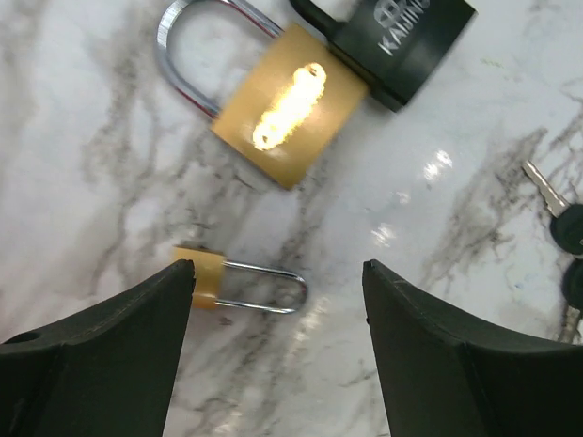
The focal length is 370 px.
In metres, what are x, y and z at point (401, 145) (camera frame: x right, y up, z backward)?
(0.060, 0.040, -0.200)

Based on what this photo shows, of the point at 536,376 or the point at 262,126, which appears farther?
the point at 262,126

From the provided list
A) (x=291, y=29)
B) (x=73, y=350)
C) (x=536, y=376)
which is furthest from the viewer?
(x=291, y=29)

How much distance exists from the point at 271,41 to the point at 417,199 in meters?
0.114

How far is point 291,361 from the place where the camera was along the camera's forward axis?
0.675ft

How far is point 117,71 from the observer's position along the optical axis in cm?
18.5

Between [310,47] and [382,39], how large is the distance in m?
0.033

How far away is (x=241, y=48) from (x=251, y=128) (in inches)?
1.80

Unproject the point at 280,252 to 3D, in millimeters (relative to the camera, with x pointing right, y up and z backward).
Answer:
(-6, -18, -200)

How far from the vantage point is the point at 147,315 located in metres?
0.103

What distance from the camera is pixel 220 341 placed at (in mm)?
201

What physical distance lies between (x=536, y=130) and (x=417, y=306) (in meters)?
0.170

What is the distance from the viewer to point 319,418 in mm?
210

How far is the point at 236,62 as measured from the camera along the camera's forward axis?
18.9 cm

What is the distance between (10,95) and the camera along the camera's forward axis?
0.182 m

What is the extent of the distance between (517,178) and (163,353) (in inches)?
7.99

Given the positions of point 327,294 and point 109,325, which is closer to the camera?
point 109,325

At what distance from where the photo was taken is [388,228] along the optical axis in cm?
20.3

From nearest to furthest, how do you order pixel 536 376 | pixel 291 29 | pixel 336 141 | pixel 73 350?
1. pixel 536 376
2. pixel 73 350
3. pixel 291 29
4. pixel 336 141

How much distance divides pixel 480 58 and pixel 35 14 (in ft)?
0.751

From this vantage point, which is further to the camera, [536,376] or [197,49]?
[197,49]

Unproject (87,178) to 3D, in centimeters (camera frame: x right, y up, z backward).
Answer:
(-10.4, 2.1, -18.8)

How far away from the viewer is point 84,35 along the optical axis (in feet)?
0.598
